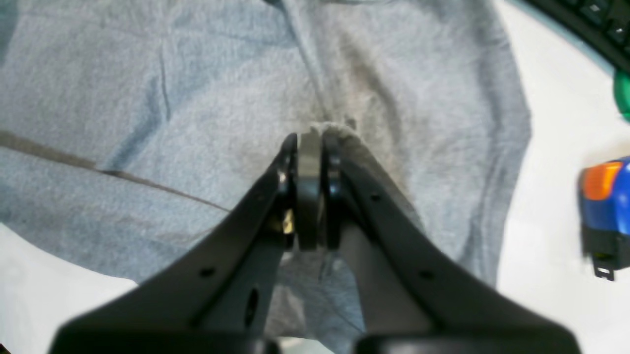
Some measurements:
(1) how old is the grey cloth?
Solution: Can't tell the cloth's age from a photo.
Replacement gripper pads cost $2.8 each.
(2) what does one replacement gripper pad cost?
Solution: $2.8
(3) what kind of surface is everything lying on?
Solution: It's a plain white surface, probably a tabletop.
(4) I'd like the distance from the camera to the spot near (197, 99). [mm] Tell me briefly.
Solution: Approximately 266 mm.
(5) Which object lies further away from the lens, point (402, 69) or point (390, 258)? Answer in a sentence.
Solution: Point (402, 69) is the farther one.
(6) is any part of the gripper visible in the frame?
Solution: Yes, its dark fingers come up from the bottom edge.
